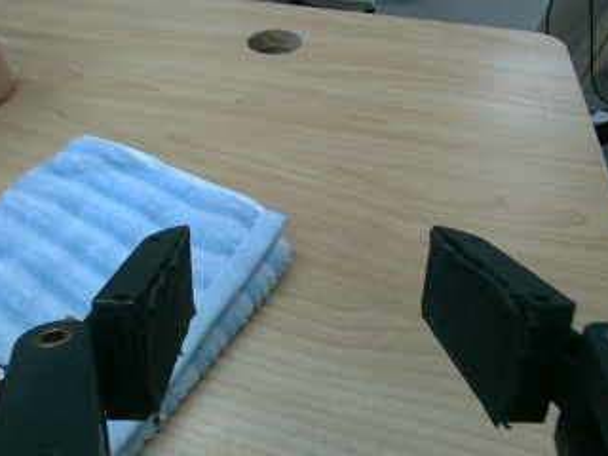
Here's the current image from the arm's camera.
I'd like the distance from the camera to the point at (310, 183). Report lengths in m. I'd estimate 0.247 metres.
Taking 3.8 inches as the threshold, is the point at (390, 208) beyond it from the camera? yes
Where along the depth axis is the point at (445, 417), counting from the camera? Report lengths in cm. Approximately 16.2 centimetres.
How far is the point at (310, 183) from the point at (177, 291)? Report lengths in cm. Estimated: 16.8 centimetres.
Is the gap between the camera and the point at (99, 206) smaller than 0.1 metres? no
